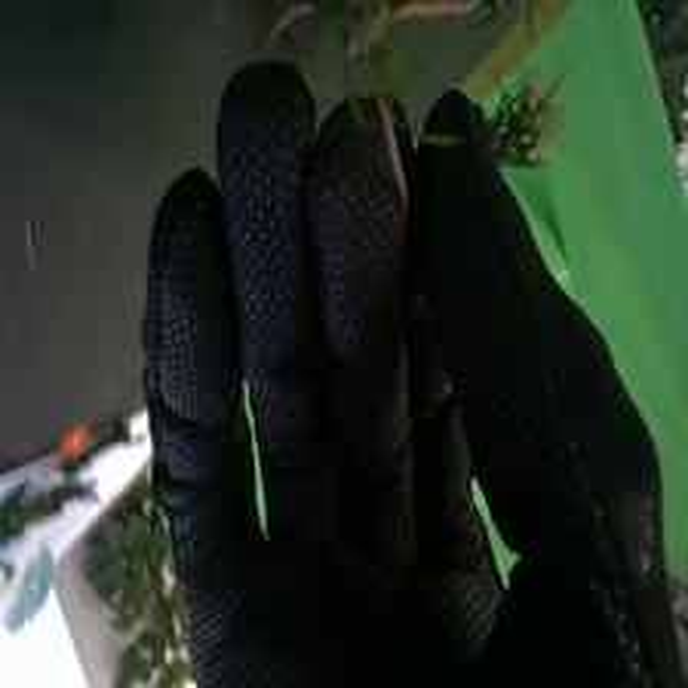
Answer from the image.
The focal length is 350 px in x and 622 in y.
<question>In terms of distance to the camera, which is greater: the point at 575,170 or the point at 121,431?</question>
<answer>the point at 575,170</answer>
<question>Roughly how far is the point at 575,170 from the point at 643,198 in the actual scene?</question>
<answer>22.5 centimetres</answer>
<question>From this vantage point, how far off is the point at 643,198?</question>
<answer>117.4 centimetres</answer>
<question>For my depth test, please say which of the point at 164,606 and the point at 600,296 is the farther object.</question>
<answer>the point at 164,606</answer>
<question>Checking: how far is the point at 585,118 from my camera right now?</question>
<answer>118.9 centimetres</answer>
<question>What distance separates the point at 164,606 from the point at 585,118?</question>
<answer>334.2 centimetres</answer>
